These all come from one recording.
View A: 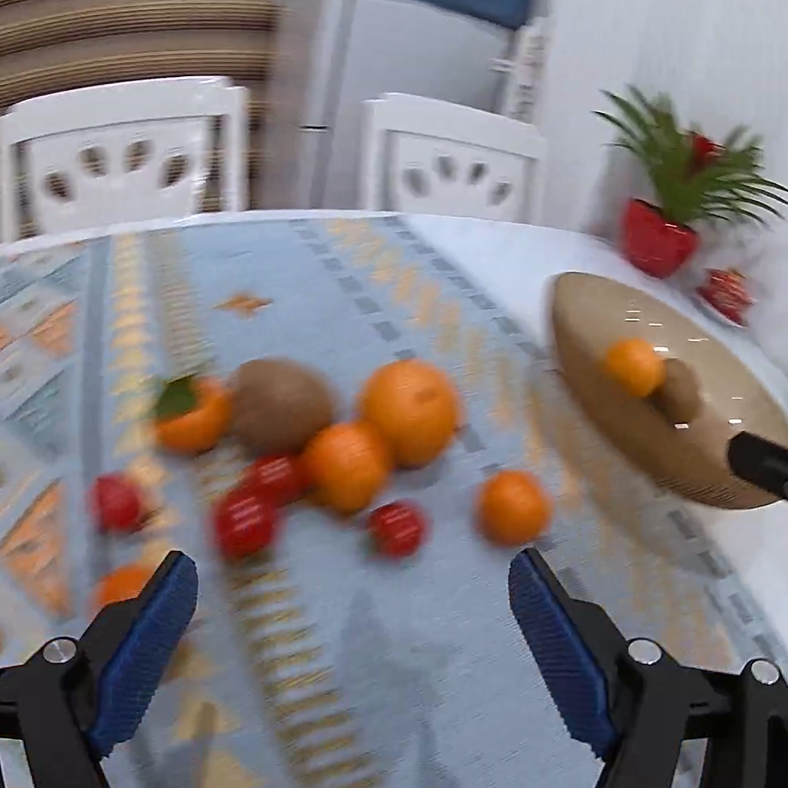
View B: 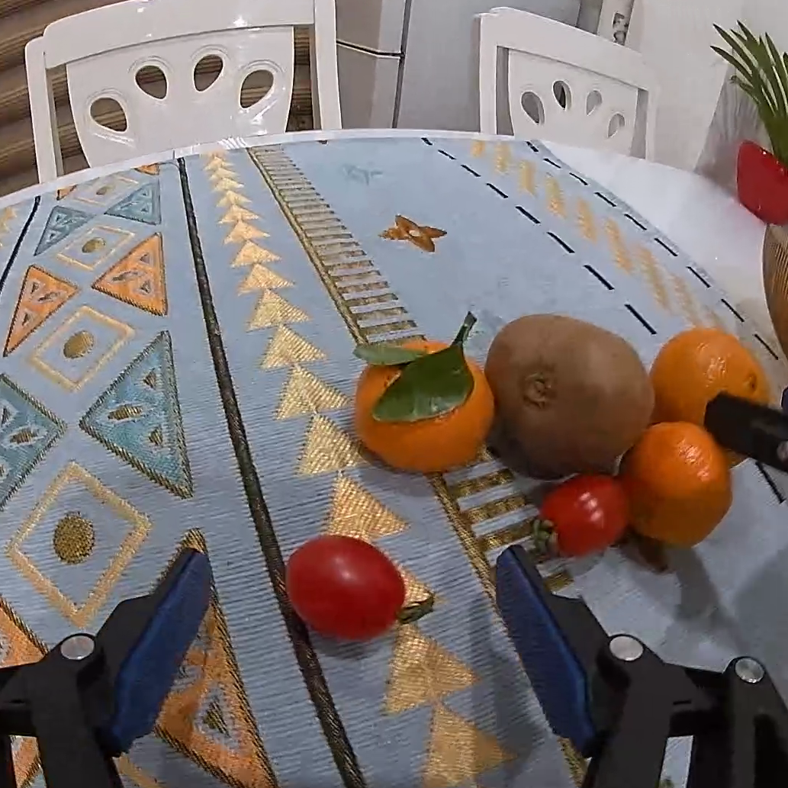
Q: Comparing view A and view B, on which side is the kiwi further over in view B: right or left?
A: Right.
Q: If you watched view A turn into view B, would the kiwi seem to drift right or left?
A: Right.
